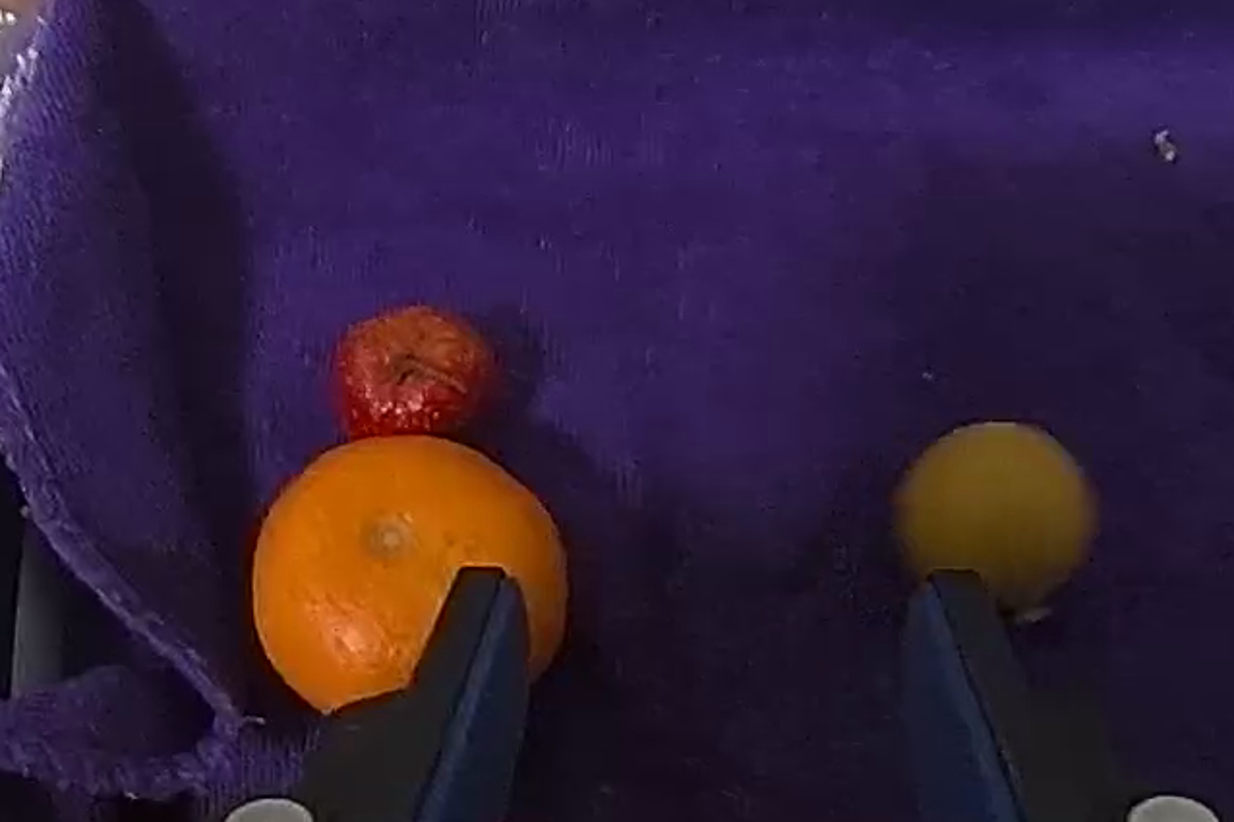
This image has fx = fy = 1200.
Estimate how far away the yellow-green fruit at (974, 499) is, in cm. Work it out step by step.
Actual size: about 2.8 cm
Opposite edges: (906, 473), (1090, 546)
Apparent size = sqrt((1090 - 906)^2 + (546 - 473)^2) = 198 px
Depth = focal length * actual size / apparent size = 1200 * 2.8 / 198 = 17.0 cm
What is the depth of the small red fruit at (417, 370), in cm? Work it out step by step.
Actual size: about 2.3 cm
Opposite edges: (333, 373), (498, 369)
Apparent size = sqrt((498 - 333)^2 + (373 - 369)^2) = 165 px
Depth = focal length * actual size / apparent size = 1200 * 2.3 / 165 = 16.7 cm
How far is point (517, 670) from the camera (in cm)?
10.5
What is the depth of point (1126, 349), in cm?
19.6
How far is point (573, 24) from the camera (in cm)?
20.3
